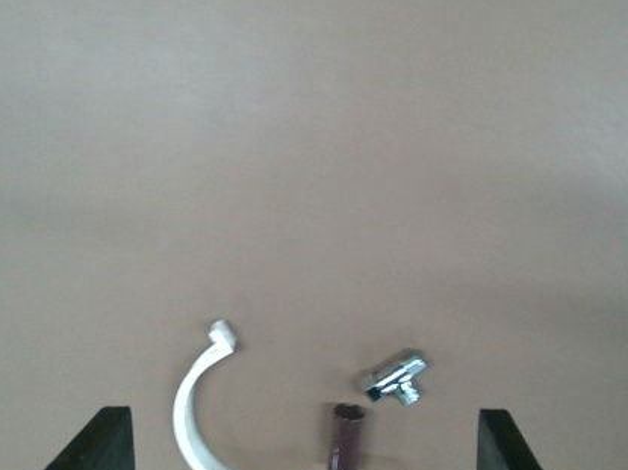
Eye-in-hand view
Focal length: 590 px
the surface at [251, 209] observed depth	52.7 centimetres.
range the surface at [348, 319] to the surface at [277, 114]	19.5 centimetres.
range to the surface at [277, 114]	51.0 centimetres.
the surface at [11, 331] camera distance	57.5 centimetres.
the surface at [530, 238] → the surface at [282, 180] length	22.3 centimetres.
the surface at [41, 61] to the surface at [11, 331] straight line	25.6 centimetres.
